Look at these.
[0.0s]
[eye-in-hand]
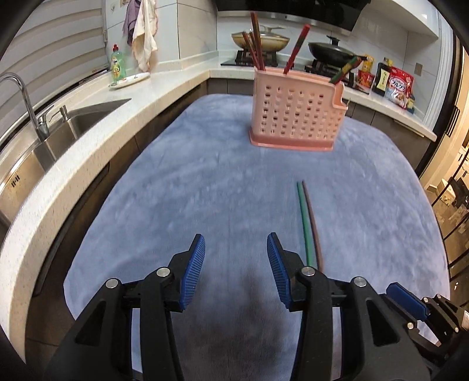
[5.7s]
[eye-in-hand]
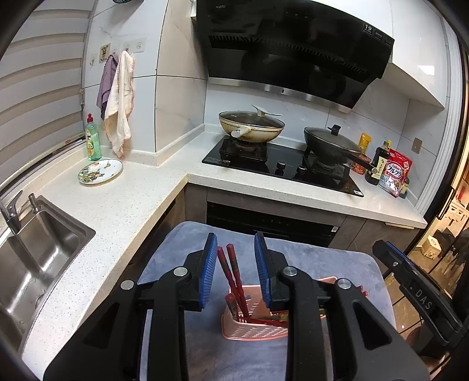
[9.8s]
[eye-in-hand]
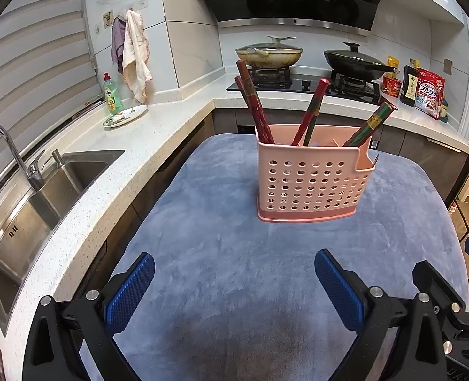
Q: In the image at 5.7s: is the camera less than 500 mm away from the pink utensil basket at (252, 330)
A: Yes.
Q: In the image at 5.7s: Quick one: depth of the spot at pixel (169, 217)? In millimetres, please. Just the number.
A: 572
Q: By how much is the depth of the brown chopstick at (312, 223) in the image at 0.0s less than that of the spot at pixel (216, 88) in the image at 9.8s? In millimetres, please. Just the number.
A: 598
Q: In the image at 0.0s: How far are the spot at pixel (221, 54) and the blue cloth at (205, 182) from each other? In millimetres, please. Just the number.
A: 1242
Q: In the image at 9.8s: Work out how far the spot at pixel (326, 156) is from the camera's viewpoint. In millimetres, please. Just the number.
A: 228
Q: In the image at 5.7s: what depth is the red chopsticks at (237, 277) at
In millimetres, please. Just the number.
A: 218
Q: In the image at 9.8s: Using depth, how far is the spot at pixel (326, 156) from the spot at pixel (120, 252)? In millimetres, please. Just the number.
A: 401
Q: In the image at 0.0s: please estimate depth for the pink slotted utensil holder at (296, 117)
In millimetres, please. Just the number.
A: 290
